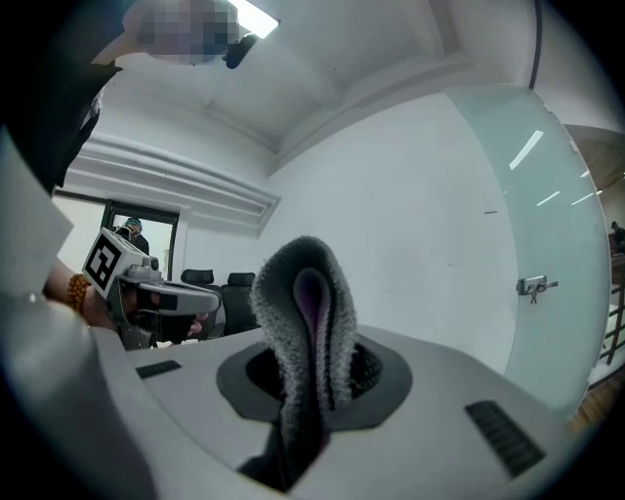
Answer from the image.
Estimate the distance from the camera to the point at (391, 164). Give it in feet. A rough figure will do. Digits only.
Answer: 3
Quick sanity check: the point at (292, 212) more than 7 ft out from the camera? Answer yes or no.
Answer: no
I'd like the distance from the camera to the point at (296, 178). Give it in feet. A rough figure will do. Digits only.
Answer: 5
